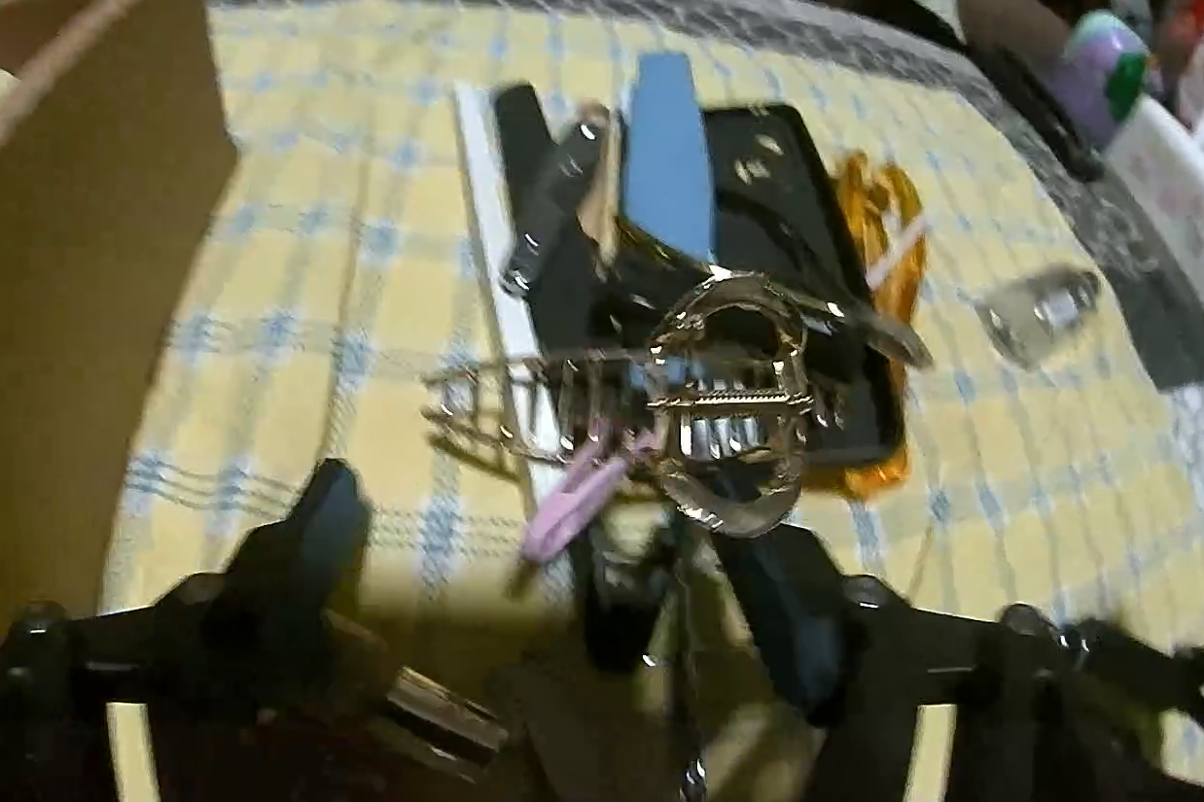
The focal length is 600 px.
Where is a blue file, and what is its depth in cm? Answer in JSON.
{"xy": [668, 164], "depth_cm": 19.1}
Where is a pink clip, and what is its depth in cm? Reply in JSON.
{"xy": [571, 519], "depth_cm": 12.3}
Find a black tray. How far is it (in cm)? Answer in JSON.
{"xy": [790, 232], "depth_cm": 18.0}
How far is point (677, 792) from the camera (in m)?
0.097
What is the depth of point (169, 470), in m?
0.130
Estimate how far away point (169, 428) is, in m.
0.137
